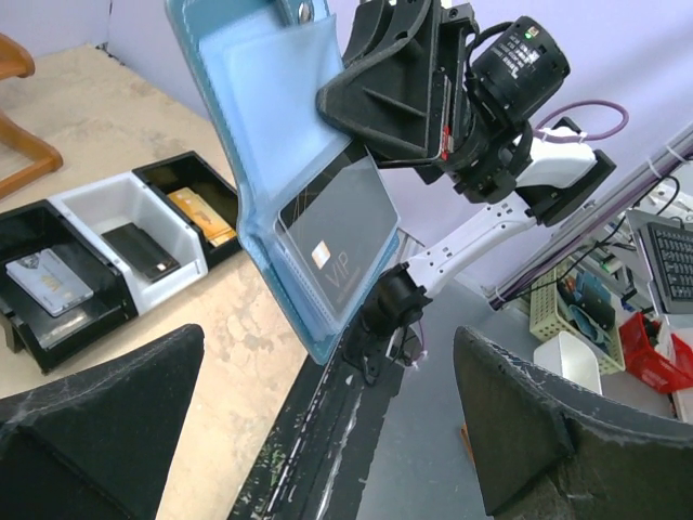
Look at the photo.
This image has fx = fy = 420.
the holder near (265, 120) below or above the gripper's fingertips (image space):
above
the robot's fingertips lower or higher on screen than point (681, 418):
higher
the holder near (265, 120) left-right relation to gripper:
left
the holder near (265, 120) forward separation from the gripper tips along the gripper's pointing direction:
2.3 inches
